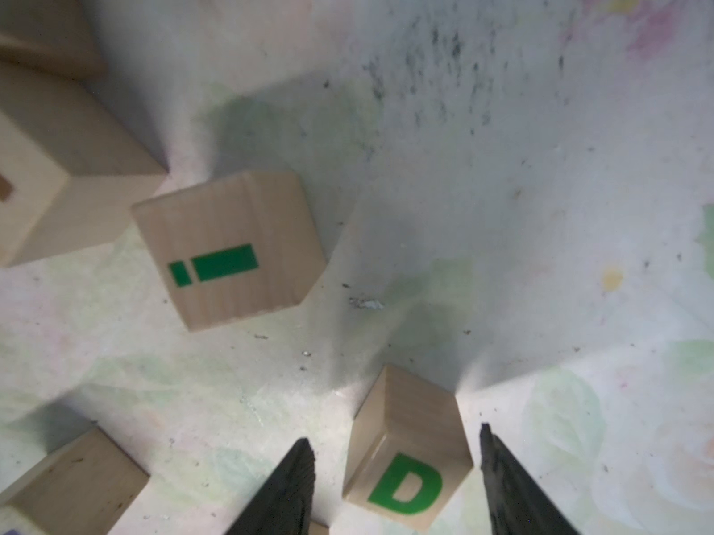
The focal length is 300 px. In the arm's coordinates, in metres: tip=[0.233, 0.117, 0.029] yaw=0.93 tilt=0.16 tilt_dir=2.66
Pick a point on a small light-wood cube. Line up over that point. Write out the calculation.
Small light-wood cube: pixel (408, 469)
Going straight down, the gripper lands at: (391, 446)
Error right in the image ≈ 0.005 m
Error up in the image ≈ 0.002 m
Image right, in the arm's axes = (cos(yaw), sin(yaw)) = (cos(0.93), sin(0.93)) = (0.598, 0.802)
Image up, in the arm's axes = (-sin(yaw), cos(yaw)) = (-0.802, 0.598)
Move = error right × image right + error up × image up = 0.005 × (0.598, 0.802) + 0.002 × (-0.802, 0.598) = (0.001, 0.005) m
Goal = tip + move = (0.233, 0.117) + (0.001, 0.005) = (0.234, 0.122) m
Distance to move = √(0.001² + 0.005²) = 0.005 m
Lined up already (within 0.02 m)? 0.005 < 0.02, so yes
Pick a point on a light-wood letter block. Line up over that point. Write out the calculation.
Light-wood letter block: pixel (54, 170)
Going straight down, the gripper lands at: (391, 446)
Error right in the image ≈ -0.070 m
Error up in the image ≈ 0.077 m
Image right, in the arm's axes = (cos(yaw), sin(yaw)) = (cos(0.93), sin(0.93)) = (0.598, 0.802)
Image up, in the arm's axes = (-sin(yaw), cos(yaw)) = (-0.802, 0.598)
Move = error right × image right + error up × image up = -0.070 × (0.598, 0.802) + 0.077 × (-0.802, 0.598) = (-0.104, -0.010) m
Goal = tip + move = (0.233, 0.117) + (-0.104, -0.010) = (0.129, 0.107) m
Distance to move = √((-0.104)² + (-0.010)²) = 0.104 m
Lined up already (within 0.02 m)? 0.104 ≥ 0.02, so no
